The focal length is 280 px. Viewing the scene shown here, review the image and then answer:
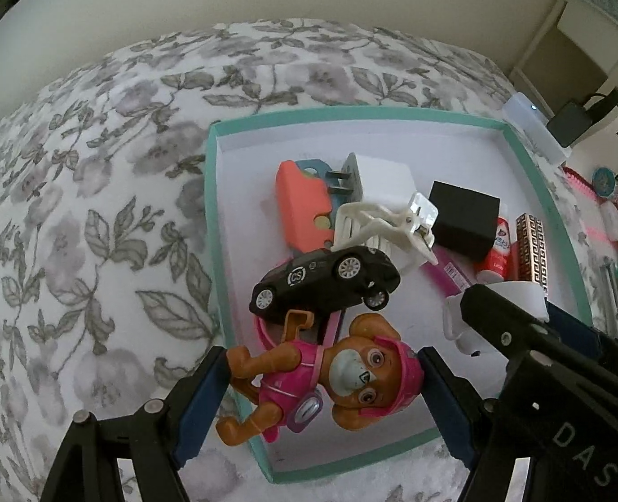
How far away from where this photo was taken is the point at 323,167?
17.9cm

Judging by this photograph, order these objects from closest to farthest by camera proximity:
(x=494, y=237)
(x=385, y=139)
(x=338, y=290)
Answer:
(x=338, y=290), (x=494, y=237), (x=385, y=139)

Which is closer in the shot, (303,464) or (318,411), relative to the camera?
(318,411)

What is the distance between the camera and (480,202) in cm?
15.9

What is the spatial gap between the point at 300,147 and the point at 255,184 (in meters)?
0.048

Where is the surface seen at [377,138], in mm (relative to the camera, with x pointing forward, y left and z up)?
(217, -57, 96)

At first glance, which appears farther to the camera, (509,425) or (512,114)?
(512,114)

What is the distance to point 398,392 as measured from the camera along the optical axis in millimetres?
86

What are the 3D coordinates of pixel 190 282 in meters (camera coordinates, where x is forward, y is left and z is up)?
(0.168, 0.078, -0.019)

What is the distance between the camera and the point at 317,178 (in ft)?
0.571

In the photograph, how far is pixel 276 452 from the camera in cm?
13.2

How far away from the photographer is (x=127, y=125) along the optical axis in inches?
8.55

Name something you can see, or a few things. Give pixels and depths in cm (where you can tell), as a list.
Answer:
- black toy car (327, 278): 11.6 cm
- grey floral bedcover (75, 238)
- teal-rimmed white tray (215, 220): 15.9 cm

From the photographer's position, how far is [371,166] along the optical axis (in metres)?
0.166

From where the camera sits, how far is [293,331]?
0.117 metres

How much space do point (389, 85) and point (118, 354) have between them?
34.5 cm

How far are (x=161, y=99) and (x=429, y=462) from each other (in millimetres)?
397

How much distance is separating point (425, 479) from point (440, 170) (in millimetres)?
242
